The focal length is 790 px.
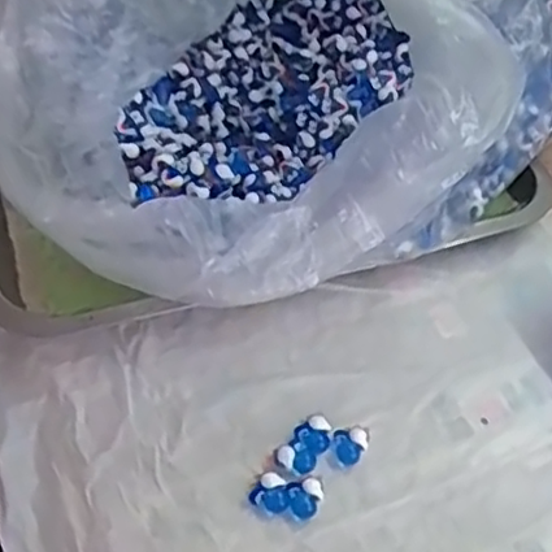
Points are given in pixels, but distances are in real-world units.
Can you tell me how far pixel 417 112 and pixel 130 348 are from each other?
0.191 meters

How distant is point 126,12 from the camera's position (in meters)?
0.472

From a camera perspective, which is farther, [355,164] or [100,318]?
[100,318]

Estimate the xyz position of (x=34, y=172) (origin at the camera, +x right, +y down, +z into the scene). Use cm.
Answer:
(-12.3, -5.3, 41.7)

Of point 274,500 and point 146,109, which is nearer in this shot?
point 274,500

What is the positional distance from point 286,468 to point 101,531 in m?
0.087

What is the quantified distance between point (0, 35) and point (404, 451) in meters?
0.307

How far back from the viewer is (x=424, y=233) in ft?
1.450

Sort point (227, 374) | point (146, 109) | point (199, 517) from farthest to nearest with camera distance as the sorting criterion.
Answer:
point (146, 109)
point (227, 374)
point (199, 517)

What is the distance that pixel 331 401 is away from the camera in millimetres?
402

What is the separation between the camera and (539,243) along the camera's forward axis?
48.4 centimetres

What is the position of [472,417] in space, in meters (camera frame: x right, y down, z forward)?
(0.103, 0.074, 0.403)

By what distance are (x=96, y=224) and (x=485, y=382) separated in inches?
8.62

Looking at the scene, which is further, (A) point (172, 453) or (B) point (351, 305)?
(B) point (351, 305)

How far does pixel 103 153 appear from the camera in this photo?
1.474ft

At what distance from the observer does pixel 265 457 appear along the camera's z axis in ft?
1.251

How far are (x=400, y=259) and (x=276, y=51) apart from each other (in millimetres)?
189

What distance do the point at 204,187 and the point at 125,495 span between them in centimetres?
16.8

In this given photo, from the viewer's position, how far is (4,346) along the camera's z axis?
418mm

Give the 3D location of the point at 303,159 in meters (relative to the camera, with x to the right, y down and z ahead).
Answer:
(0.018, -0.073, 0.496)

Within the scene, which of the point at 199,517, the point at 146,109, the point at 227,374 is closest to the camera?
the point at 199,517

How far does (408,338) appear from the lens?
43.3cm

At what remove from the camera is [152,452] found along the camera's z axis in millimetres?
382
